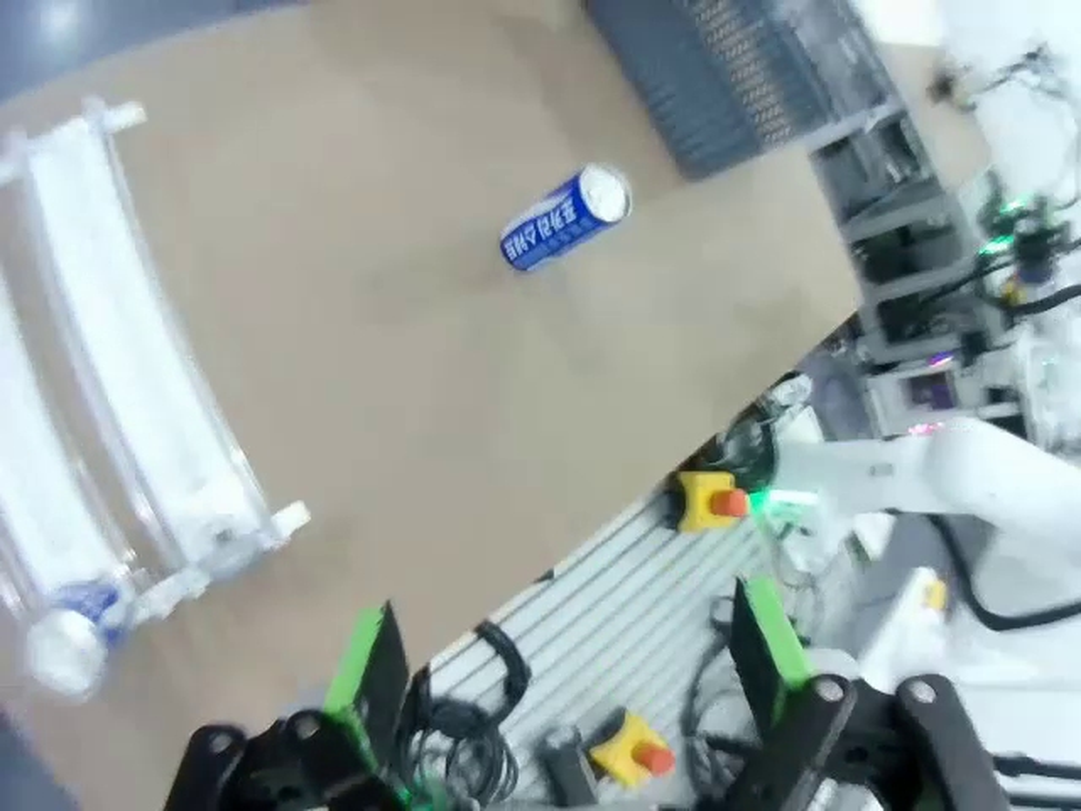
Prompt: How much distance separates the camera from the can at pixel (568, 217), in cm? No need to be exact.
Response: Estimated at 47 centimetres.

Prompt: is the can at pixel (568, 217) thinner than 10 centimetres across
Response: yep

